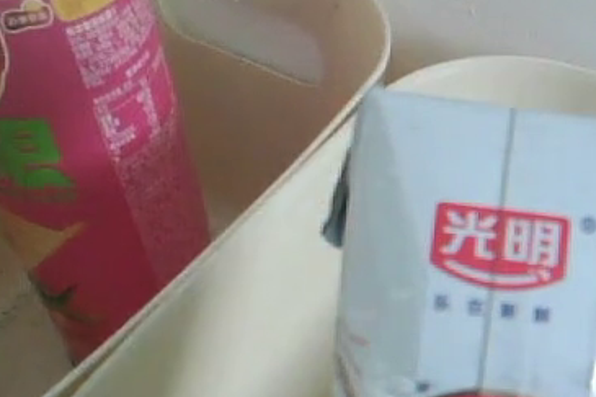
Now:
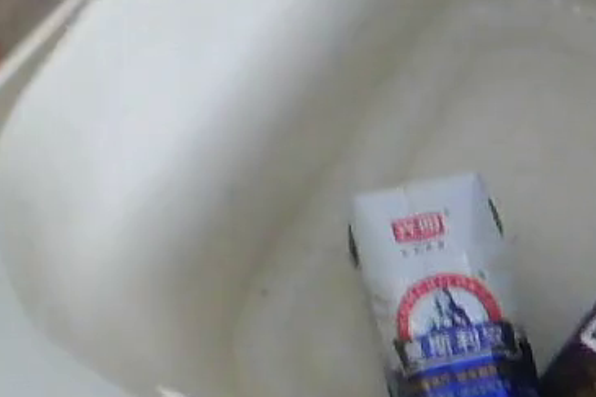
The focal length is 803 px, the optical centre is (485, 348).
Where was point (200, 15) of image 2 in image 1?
out of view
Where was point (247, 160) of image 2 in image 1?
out of view
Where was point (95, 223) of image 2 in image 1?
out of view
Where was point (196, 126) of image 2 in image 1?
out of view
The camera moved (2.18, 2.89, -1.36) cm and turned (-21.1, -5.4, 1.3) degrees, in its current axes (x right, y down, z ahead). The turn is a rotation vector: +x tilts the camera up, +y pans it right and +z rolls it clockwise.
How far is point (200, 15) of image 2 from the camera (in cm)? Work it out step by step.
Match in image 1: out of view, so can't triangulate
Depth ≈ 21.7 cm
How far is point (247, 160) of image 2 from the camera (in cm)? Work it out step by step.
Match in image 1: out of view, so can't triangulate
Depth ≈ 26.8 cm
